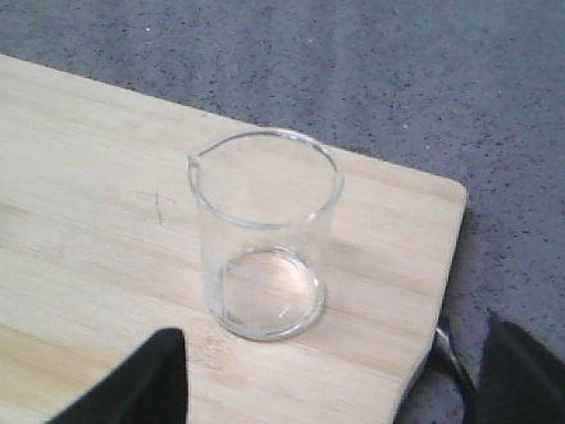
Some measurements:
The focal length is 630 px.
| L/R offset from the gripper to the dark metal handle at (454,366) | 42 mm right |
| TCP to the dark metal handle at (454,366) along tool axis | 98 mm |
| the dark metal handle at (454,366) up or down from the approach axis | down |
